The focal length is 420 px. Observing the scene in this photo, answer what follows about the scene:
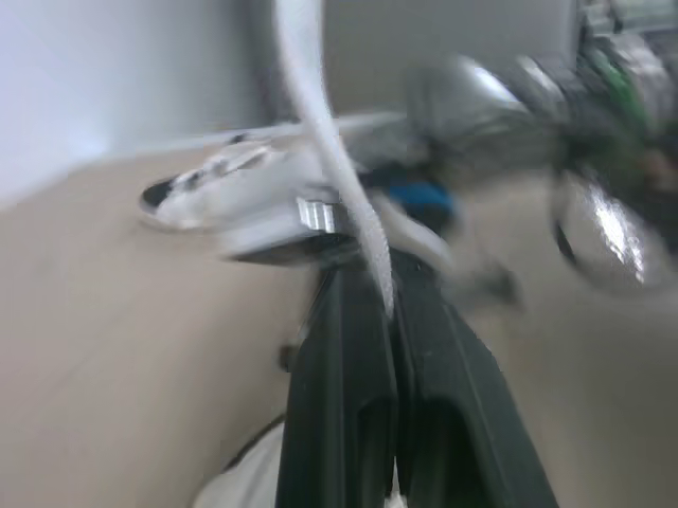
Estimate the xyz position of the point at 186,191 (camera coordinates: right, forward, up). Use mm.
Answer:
(-148, 395, 56)

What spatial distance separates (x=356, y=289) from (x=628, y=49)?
229 mm

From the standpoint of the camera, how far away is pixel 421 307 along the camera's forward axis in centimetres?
7.0

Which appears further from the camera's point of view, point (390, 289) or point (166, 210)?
point (166, 210)

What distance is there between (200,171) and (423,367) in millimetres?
394

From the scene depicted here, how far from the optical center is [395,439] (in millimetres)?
61

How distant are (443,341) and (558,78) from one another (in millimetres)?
192

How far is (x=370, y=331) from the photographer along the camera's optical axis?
0.07m

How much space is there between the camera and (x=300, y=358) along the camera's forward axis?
0.211ft

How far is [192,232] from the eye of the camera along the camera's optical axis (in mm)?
415

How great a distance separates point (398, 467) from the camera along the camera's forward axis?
6.6 centimetres

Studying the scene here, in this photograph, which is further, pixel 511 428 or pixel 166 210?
pixel 166 210

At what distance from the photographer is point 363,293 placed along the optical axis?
0.07 metres

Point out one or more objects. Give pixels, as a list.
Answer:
- white woven strap (318, 127)

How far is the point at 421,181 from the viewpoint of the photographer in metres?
0.19

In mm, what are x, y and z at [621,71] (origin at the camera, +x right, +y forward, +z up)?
(137, 206, 88)
